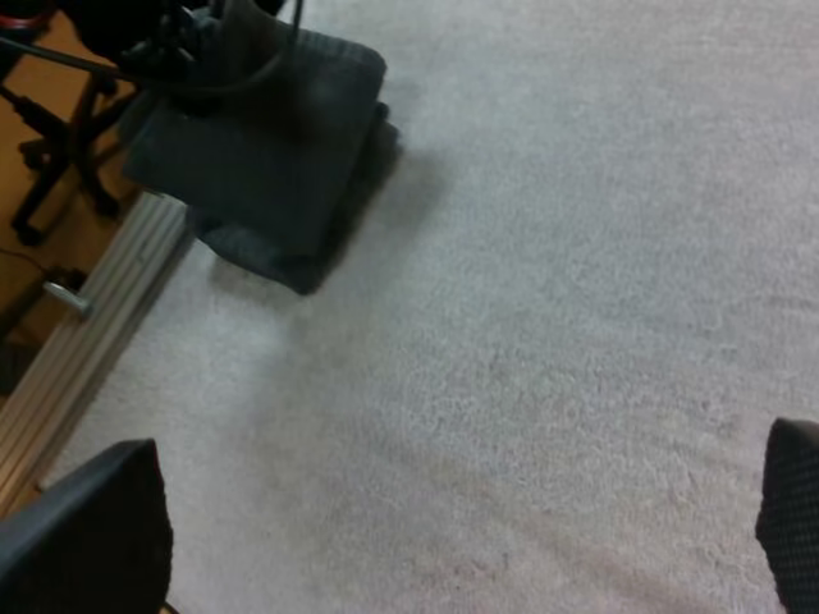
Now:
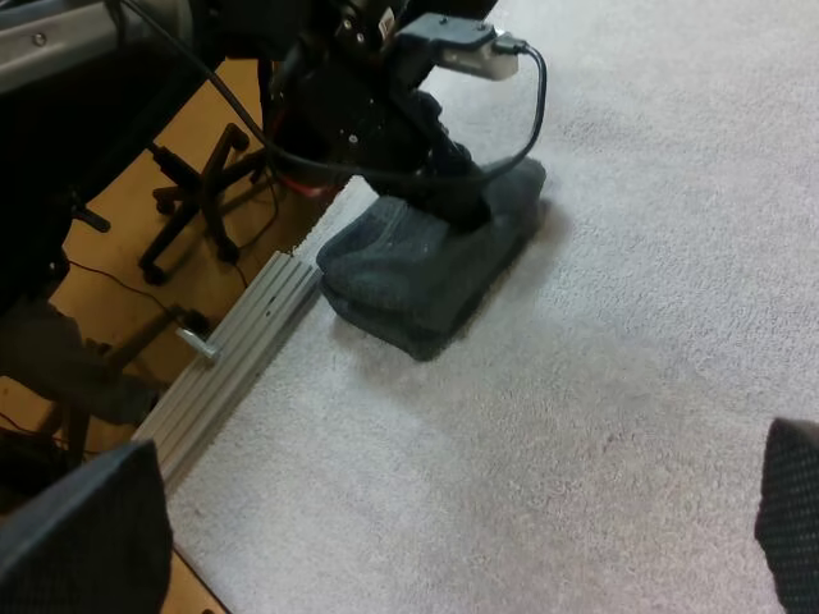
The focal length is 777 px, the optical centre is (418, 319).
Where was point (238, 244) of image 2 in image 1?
[117, 196]
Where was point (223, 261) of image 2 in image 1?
[102, 215]
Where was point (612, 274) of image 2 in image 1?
[489, 192]
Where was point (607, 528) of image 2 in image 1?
[497, 443]
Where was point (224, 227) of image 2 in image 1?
[100, 178]
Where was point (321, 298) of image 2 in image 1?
[196, 239]
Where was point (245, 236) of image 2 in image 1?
[123, 186]
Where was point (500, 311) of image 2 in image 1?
[382, 239]
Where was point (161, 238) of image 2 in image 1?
[33, 195]
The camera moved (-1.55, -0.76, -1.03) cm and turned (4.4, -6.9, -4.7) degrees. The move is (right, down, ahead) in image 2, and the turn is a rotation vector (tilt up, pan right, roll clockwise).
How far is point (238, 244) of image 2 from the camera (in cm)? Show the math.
Same point in image 1: (117, 196)
Lens distortion: small
With the camera's turn undone = (117, 196) rotated by (-4.4, 6.9, 4.7) degrees = (231, 241)
Shift in x = 231 - 238 = -7 px, too small to triangulate
Depth: about 257.4 cm
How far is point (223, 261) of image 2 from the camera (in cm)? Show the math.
Same point in image 1: (102, 215)
Lens distortion: small
With the camera's turn undone = (102, 215) rotated by (-4.4, 6.9, 4.7) degrees = (215, 258)
Shift in x = 215 - 223 = -8 px, too small to triangulate
Depth: about 256.1 cm
